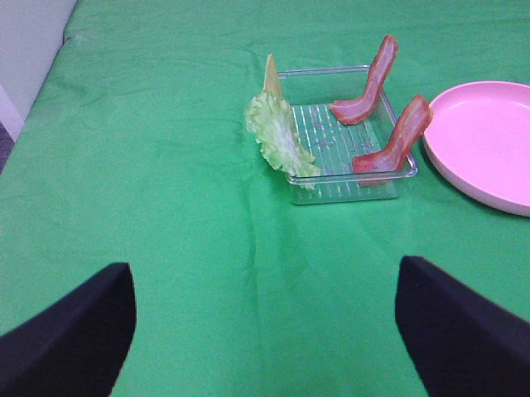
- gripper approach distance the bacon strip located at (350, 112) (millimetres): 431
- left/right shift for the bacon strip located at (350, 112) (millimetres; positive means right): 121
